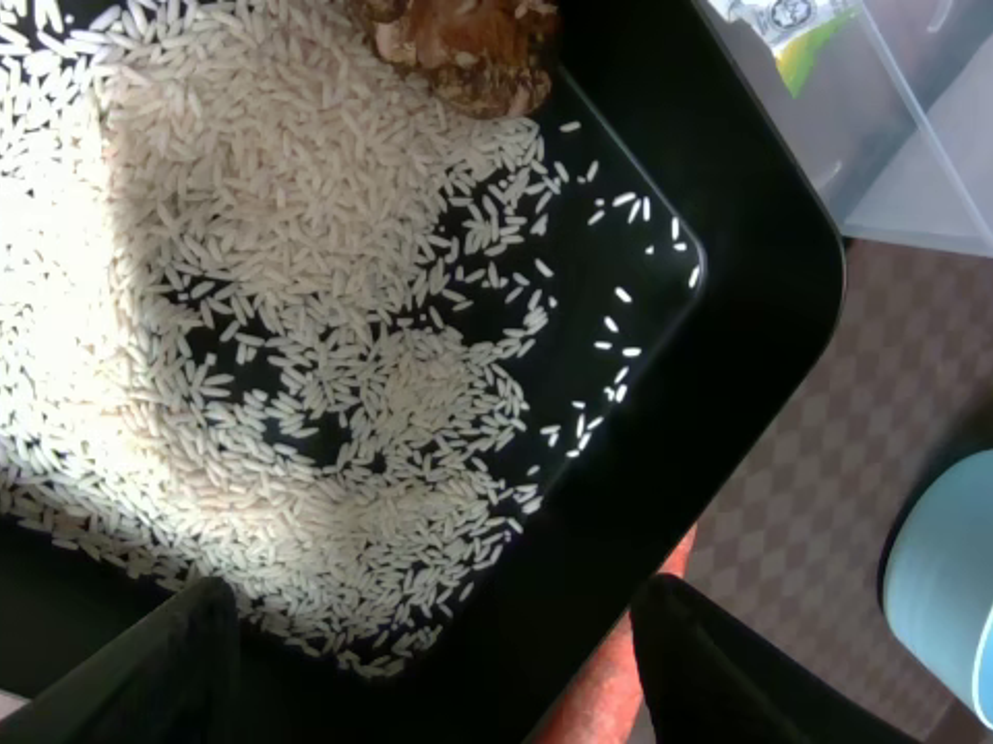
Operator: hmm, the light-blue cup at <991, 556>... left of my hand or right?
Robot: right
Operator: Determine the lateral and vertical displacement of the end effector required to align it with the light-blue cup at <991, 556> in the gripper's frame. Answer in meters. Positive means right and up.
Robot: (0.206, -0.097)
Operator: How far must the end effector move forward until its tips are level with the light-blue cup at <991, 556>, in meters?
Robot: 0.121
